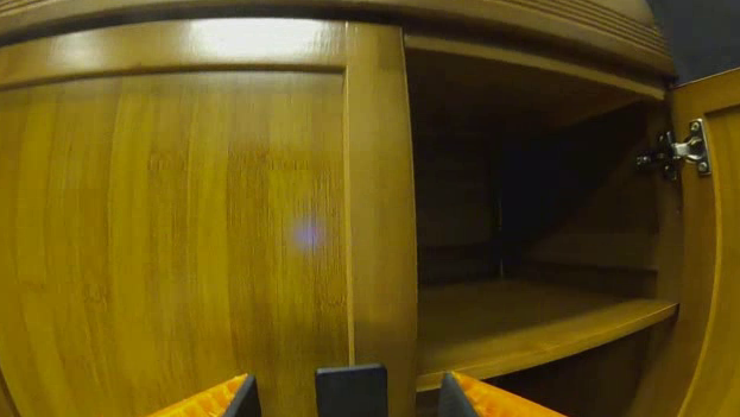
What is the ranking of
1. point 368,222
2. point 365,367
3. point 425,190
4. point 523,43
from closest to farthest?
point 365,367, point 368,222, point 523,43, point 425,190

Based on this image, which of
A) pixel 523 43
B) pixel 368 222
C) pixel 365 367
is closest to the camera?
pixel 365 367

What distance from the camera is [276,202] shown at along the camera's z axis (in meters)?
0.16

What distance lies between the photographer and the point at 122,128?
0.14m

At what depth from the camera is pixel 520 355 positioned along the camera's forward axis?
0.649ft

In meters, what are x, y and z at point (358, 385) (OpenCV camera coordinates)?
(-0.004, 0.078, 0.133)

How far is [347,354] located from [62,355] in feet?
0.47

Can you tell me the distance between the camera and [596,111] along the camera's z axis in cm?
30.6

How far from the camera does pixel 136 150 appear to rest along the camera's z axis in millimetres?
142

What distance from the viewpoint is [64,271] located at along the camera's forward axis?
0.425ft

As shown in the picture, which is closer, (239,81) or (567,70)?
(239,81)

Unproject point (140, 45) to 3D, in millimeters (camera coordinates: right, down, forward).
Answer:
(-111, -91, 145)

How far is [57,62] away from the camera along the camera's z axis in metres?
0.13

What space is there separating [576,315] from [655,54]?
0.25 m

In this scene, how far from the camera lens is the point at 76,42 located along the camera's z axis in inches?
5.35

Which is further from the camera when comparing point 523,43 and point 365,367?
point 523,43

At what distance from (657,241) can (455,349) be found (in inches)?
8.43

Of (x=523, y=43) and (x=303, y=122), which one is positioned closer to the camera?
(x=303, y=122)

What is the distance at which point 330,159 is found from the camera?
0.542ft

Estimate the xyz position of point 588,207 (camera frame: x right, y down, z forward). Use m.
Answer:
(0.231, -0.001, 0.354)

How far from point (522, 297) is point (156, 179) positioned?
348 millimetres

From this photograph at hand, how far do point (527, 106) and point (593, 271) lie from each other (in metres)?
0.20

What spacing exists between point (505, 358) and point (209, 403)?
0.16 m
